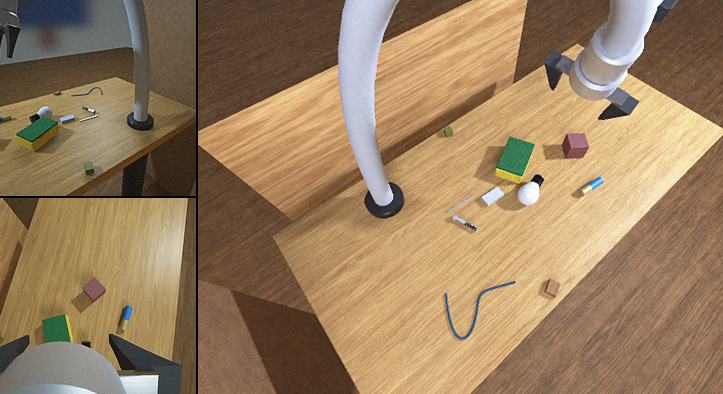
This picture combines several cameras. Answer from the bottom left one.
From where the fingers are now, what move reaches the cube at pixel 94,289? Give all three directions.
Right 5.5 cm, up 3.8 cm, forward 20.7 cm
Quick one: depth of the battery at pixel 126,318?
35.5 cm
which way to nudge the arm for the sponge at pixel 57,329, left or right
Left
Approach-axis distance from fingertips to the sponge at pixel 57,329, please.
19.5 cm
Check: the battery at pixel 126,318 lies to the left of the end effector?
Nope
